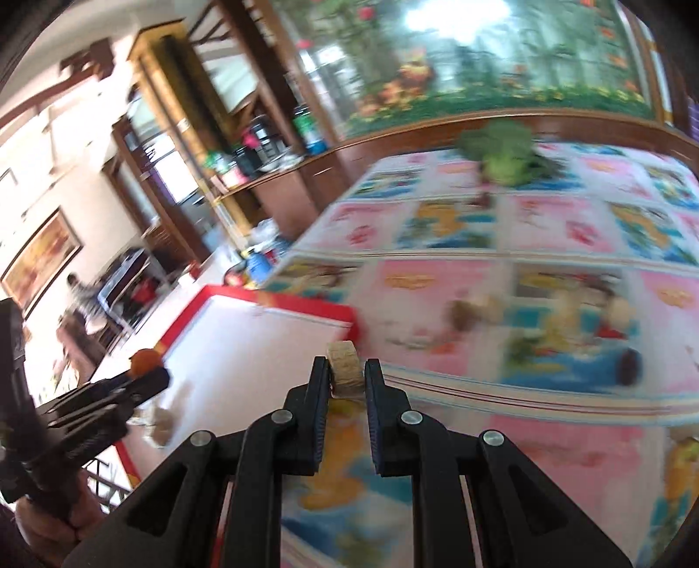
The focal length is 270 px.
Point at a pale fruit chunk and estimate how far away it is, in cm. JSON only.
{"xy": [345, 369], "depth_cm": 11.6}
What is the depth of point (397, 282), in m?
0.273
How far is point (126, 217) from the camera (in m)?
3.390
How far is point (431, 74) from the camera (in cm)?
86.7
